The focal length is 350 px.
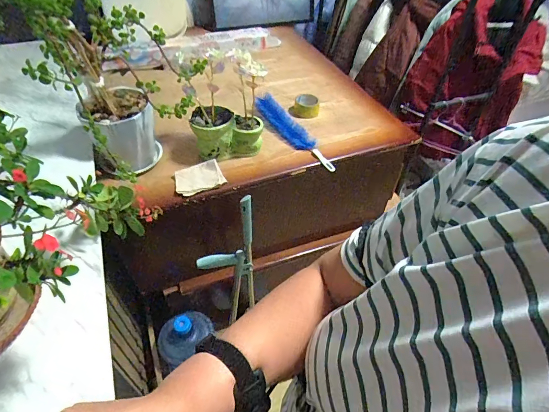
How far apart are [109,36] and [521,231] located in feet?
3.007

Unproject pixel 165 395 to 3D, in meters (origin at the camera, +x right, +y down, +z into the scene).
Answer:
(-0.090, 0.156, 0.285)

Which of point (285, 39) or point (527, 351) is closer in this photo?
point (527, 351)

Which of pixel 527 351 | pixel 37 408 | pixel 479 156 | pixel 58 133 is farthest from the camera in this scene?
pixel 58 133

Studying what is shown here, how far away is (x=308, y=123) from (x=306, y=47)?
537 millimetres

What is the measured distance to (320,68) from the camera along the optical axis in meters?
1.367

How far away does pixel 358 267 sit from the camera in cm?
35.4

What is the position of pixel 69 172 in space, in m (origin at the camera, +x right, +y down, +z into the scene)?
(-0.518, -0.084, 0.877)

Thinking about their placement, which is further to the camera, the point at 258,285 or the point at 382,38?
the point at 382,38

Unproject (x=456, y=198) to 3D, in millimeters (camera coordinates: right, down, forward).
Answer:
(137, -6, 261)

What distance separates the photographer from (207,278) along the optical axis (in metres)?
1.170

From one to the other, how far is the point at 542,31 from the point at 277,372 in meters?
1.503

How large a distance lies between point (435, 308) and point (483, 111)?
139.0cm

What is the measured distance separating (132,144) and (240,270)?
1.410 ft

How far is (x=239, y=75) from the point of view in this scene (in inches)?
35.99

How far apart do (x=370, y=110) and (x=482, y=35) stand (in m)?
0.432

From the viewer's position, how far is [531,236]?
7.95 inches

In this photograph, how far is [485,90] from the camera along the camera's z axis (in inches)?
50.33

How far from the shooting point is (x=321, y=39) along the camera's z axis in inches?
80.21

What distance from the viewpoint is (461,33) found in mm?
1102

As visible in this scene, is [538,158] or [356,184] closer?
[538,158]

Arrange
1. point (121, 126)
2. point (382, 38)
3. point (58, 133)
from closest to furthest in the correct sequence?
point (121, 126) < point (58, 133) < point (382, 38)

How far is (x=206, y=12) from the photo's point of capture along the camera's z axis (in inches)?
66.28
